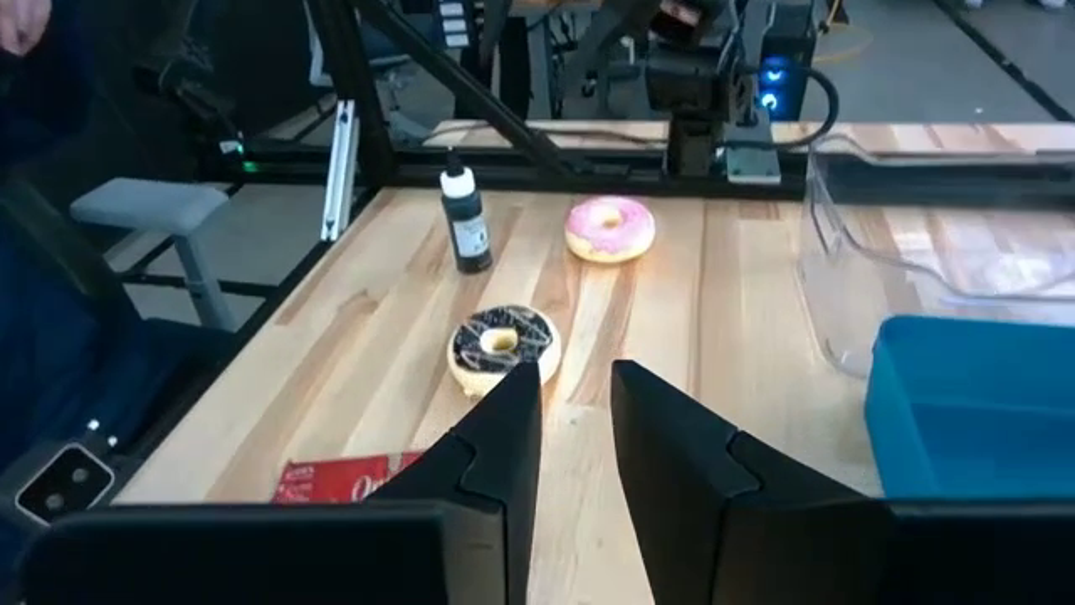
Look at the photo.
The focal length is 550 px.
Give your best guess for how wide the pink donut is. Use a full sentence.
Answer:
A grasp on the pink donut requires a jaw opening of about 7.9 cm.
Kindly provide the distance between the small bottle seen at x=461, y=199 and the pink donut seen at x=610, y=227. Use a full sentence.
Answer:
The pink donut seen at x=610, y=227 lies at a distance from the small bottle seen at x=461, y=199 of about 13.9 cm.
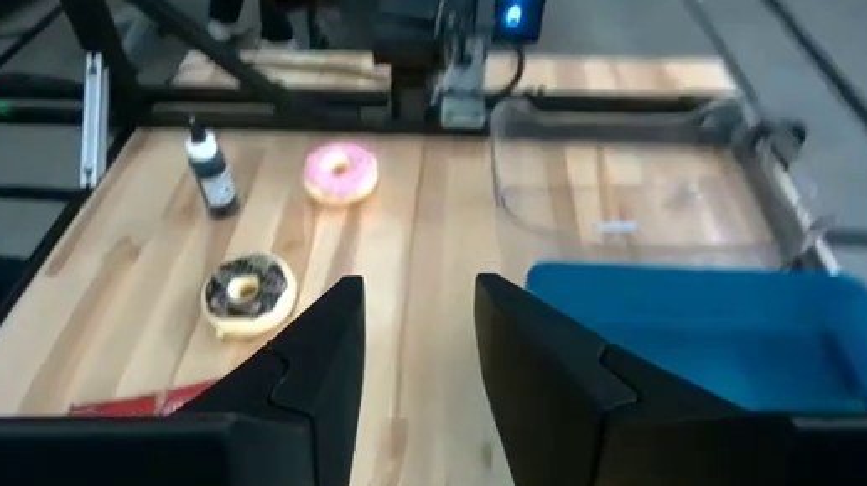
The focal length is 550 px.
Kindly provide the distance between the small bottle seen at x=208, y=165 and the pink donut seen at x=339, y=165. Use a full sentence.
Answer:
The pink donut seen at x=339, y=165 lies at a distance from the small bottle seen at x=208, y=165 of about 14.0 cm.
